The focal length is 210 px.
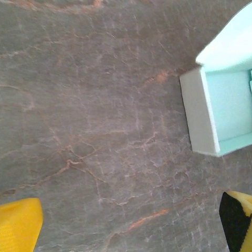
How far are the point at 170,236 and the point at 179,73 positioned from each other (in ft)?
0.692

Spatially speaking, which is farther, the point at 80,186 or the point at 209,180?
the point at 209,180

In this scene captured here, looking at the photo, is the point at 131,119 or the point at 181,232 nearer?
the point at 131,119

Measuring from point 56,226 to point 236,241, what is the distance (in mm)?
175

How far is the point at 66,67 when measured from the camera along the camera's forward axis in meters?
0.215

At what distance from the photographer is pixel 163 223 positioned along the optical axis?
0.253 meters

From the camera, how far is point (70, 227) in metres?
0.209

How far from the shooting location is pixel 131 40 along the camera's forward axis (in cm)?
24.8

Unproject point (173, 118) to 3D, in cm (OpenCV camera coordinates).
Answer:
(6.1, -0.9, 26.6)

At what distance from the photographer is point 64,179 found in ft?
0.687

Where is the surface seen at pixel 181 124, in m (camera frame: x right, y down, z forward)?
(0.073, -0.002, 0.271)

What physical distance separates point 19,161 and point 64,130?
0.051 meters

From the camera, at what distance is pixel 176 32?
0.275m

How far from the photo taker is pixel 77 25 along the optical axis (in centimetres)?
22.2

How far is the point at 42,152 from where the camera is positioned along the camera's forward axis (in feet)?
0.664

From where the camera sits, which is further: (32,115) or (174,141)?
(174,141)

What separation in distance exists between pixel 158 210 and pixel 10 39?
24.5 centimetres
